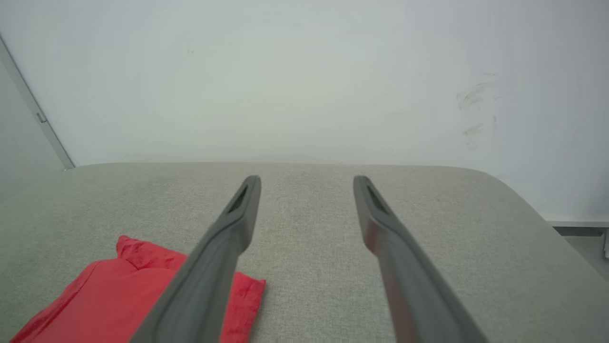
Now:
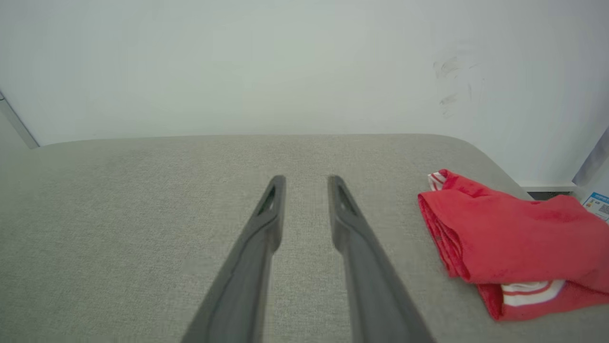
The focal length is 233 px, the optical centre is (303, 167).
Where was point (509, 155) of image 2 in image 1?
[539, 188]
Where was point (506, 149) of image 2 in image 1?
[536, 181]
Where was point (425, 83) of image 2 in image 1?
[448, 114]
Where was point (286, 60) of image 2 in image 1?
[309, 92]
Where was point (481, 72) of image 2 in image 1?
[506, 104]
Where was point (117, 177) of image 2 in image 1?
[145, 204]
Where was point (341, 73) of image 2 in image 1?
[362, 104]
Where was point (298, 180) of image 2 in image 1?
[319, 215]
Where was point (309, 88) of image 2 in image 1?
[330, 118]
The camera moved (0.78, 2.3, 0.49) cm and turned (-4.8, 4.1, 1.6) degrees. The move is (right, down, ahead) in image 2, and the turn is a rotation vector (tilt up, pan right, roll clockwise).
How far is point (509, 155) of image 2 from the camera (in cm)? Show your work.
Match in image 1: (539, 188)
Lens distortion: too large to triangulate
Depth ≈ 71.6 cm
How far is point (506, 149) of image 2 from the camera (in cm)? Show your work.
Match in image 1: (536, 181)
Lens distortion: too large to triangulate
Depth ≈ 70.5 cm
